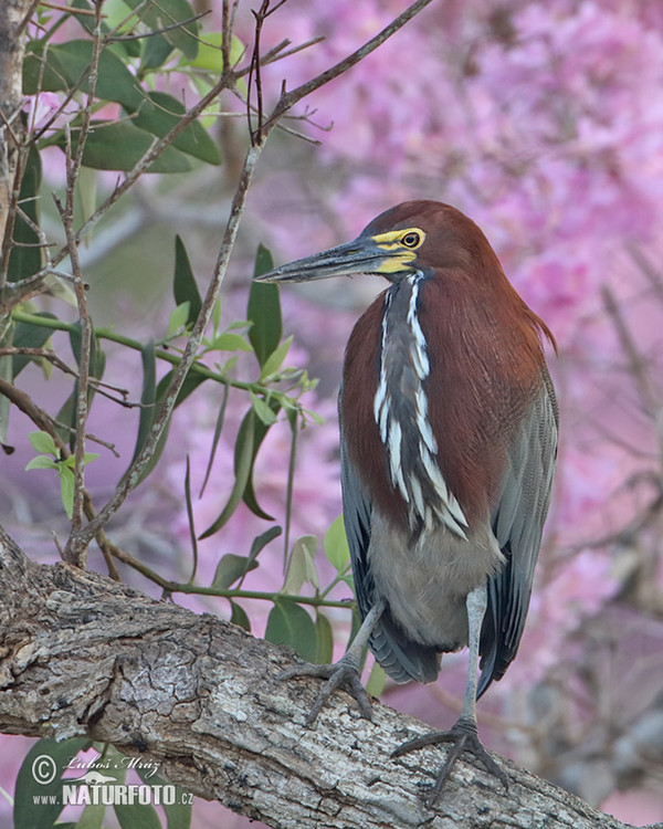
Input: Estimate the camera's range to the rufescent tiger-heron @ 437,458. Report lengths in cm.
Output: 134
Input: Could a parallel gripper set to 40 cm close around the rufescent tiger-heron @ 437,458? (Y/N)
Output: Y.
